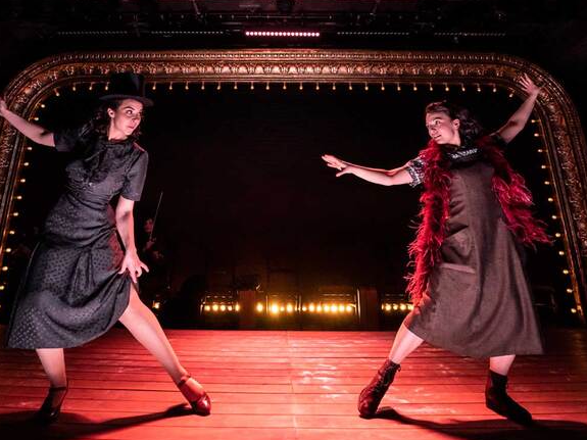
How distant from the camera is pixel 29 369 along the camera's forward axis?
182cm

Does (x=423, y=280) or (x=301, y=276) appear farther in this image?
(x=301, y=276)

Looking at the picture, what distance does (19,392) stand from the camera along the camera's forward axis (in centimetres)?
150

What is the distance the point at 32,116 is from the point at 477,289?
5.17 m

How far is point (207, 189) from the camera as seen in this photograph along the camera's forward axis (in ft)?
15.4

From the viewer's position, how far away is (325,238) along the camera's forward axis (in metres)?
4.76

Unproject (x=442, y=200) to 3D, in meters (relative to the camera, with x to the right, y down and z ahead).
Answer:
(0.64, -0.08, 1.42)

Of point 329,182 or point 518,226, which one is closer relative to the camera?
point 518,226

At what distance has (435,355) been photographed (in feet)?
7.29

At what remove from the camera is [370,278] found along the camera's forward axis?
15.7ft

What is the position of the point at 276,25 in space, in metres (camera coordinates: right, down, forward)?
(-0.22, -2.38, 3.97)

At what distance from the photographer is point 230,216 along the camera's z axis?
15.3ft

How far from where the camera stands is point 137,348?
7.55 feet

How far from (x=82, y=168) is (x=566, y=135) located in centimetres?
517

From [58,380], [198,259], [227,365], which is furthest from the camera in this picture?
[198,259]

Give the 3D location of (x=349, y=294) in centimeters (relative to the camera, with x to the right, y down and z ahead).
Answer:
(78, 104, 456)

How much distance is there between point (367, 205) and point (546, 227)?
86.0 inches

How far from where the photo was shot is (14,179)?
12.4 feet

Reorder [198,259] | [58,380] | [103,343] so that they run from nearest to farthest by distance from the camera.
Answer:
[58,380] < [103,343] < [198,259]

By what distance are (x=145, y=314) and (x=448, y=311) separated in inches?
46.3

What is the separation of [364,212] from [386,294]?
3.93ft

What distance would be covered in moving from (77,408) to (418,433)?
1.36 metres

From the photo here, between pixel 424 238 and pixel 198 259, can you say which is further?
pixel 198 259
